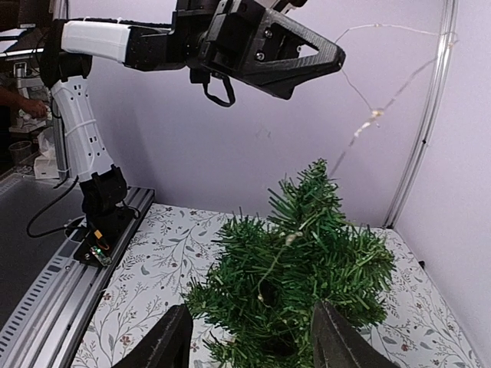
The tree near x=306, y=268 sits 10 cm from the gripper's fingertips.
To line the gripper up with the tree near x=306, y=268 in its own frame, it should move 4 cm right and 5 cm down.
